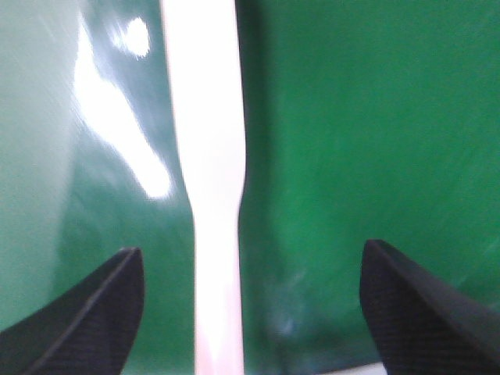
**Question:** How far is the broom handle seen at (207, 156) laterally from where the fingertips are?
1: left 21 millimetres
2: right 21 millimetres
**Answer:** 1

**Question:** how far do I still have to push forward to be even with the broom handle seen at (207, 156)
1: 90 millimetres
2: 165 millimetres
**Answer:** 1

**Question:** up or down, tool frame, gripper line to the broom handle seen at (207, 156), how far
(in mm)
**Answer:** up 7 millimetres

